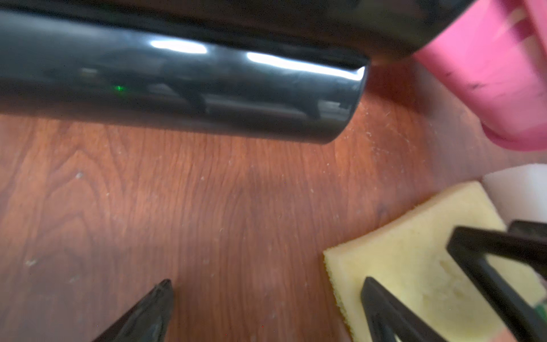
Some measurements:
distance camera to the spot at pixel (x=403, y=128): 0.157 metres
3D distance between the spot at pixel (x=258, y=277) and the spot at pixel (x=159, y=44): 0.108 metres
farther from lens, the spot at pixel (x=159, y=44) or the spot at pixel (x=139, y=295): The spot at pixel (x=139, y=295)
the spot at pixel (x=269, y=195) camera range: 0.119 metres
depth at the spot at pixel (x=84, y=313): 0.088 metres
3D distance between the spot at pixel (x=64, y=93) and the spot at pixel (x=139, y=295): 0.088 metres
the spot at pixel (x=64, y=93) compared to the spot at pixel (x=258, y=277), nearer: The spot at pixel (x=64, y=93)
